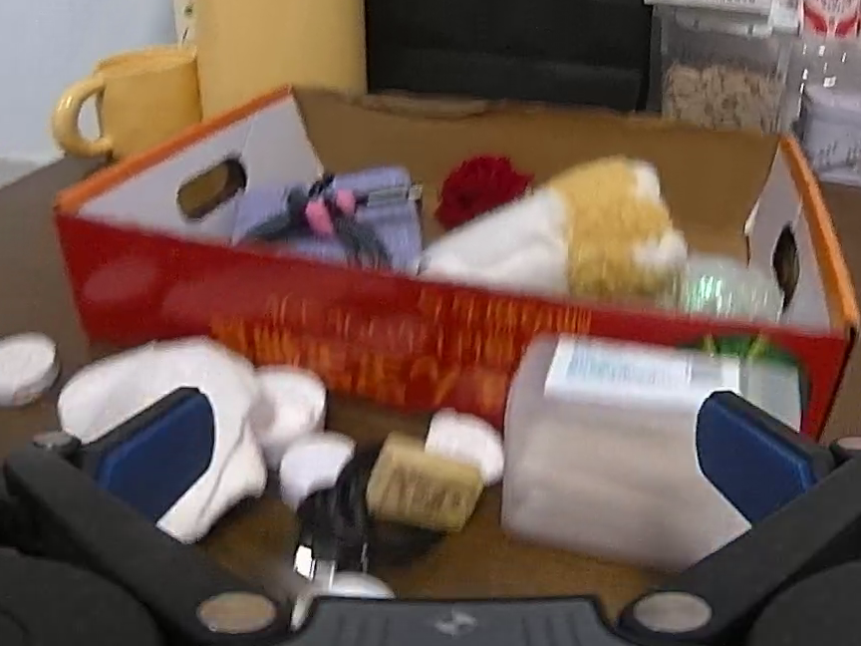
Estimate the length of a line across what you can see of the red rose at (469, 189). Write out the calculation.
Physical size ≈ 5.1 cm
Endpoints: (439, 204), (515, 168)
Size in the image = √((515 - 439)² + (204 - 168)²) = 84 px
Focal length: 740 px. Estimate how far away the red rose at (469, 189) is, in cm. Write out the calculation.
Distance from the camera = focal length · physical size / size in the image = 740 · 5.1 / 84 = 44.9 cm
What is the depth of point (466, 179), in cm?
43.9
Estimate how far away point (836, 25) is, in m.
0.574
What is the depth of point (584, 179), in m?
0.289
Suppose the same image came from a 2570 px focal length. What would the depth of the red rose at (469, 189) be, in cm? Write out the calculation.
Distance from the camera = focal length · physical size / size in the image = 2570 · 5.1 / 84 = 156.0 cm
